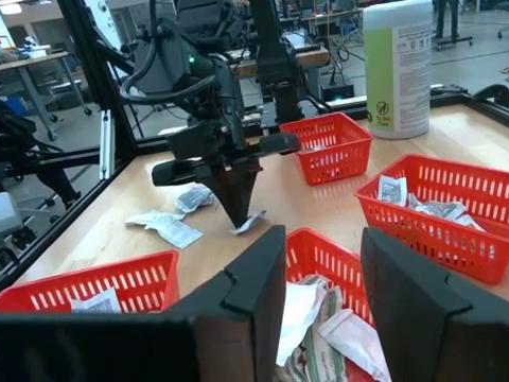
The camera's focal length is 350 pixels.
[request] How far is the packet at (x=252, y=222) displaced sideways from the gripper fingers?
A: 2.4 inches to the left B: 2.4 inches to the right
[reply] A
[request] Give me the range from the camera to the packet at (x=252, y=222).
A: 1.7 inches B: 3.6 inches C: 16.9 inches D: 7.8 inches
[reply] C
